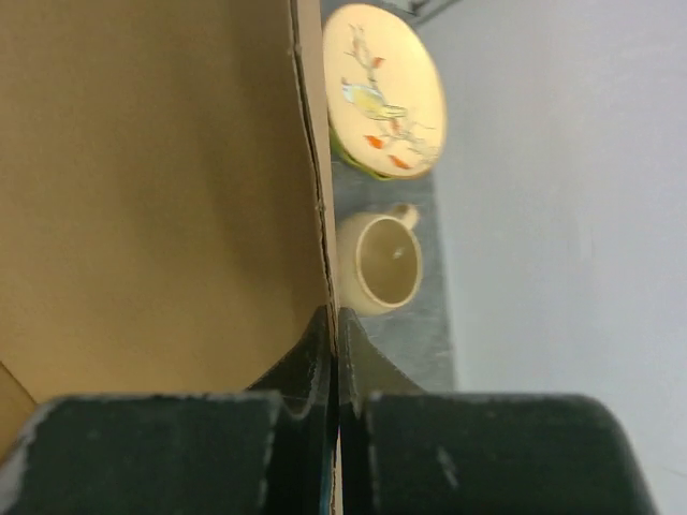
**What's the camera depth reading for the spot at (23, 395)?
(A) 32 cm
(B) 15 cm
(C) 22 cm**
C

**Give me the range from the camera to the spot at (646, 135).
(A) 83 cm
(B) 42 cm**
B

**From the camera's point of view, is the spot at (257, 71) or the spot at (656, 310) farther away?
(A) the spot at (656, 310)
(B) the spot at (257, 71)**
A

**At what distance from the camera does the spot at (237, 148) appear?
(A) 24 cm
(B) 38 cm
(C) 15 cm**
C

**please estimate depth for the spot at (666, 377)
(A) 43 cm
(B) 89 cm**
A

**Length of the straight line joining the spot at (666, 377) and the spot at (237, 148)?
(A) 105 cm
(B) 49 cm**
B

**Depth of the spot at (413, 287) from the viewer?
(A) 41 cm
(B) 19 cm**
A

